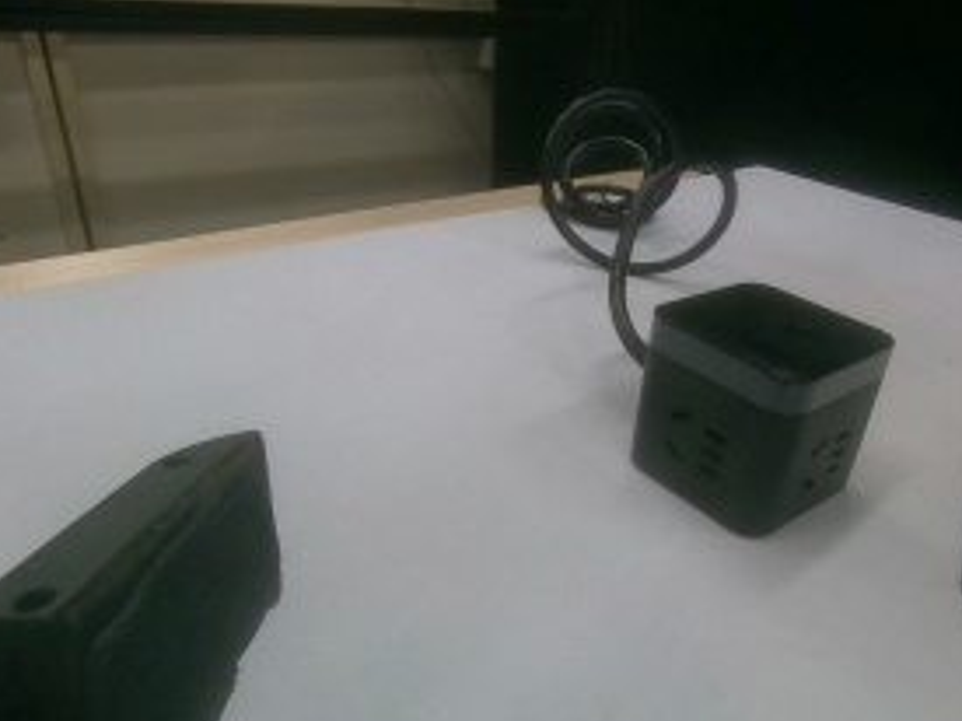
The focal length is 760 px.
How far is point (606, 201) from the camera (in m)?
0.541
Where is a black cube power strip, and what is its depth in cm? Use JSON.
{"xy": [764, 369], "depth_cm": 21.2}
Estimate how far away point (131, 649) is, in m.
0.062
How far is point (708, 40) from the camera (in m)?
1.162
